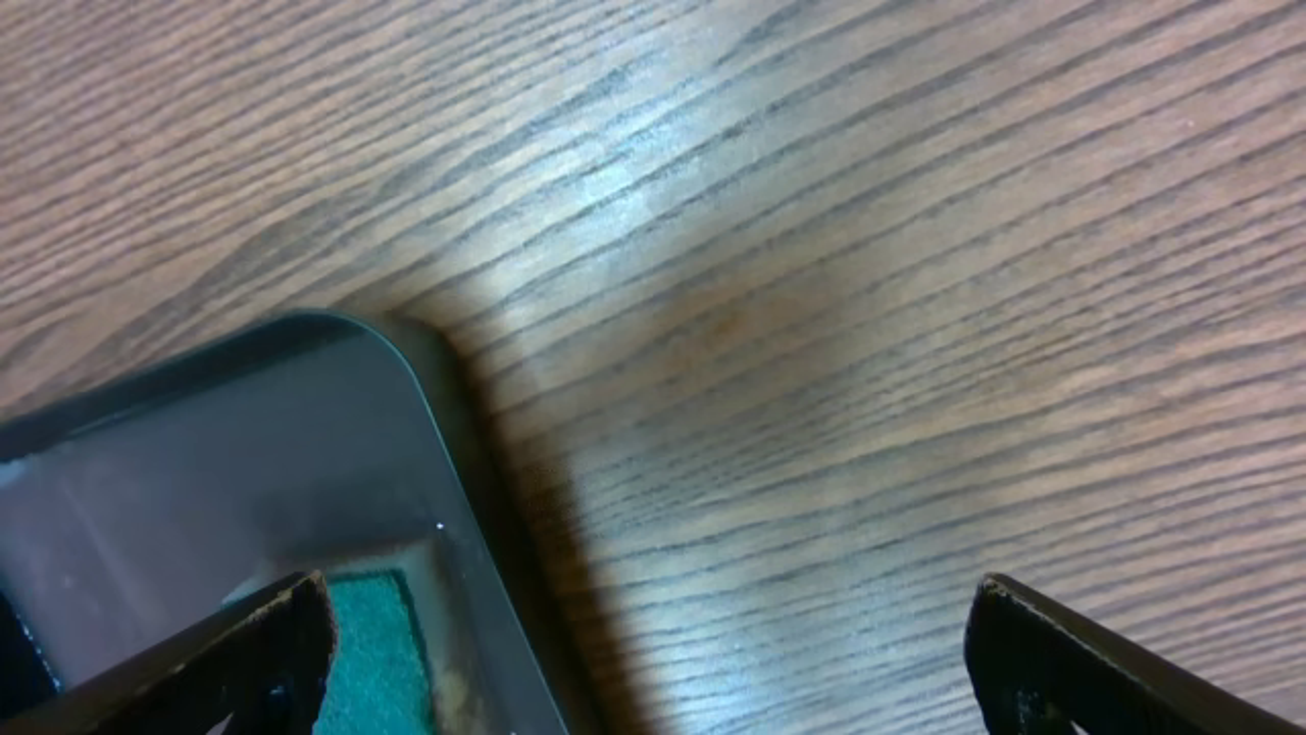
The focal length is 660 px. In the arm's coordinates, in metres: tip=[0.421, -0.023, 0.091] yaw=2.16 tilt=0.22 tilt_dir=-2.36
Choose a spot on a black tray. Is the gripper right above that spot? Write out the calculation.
Black tray: pixel (282, 448)
Spot straight below the gripper: (663, 416)
Error right in the picture ≈ -0.114 m
Error up in the picture ≈ -0.013 m
Picture right, in the arm's axes = (cos(yaw), sin(yaw)) = (cos(2.16), sin(2.16)) = (-0.556, 0.831)
Picture up, in the arm's axes = (-sin(yaw), cos(yaw)) = (-0.831, -0.556)
Move = error right · picture right + error up · picture up = -0.114 · (-0.556, 0.831) + (-0.013) · (-0.831, -0.556) = (0.074, -0.088) m
New position = tip + move = (0.421, -0.023) + (0.074, -0.088) = (0.495, -0.111) m
Length of the move = √(0.074² + (-0.088)²) = 0.115 m
Lined up (within 0.02 m)? 0.115 ≥ 0.02, so no
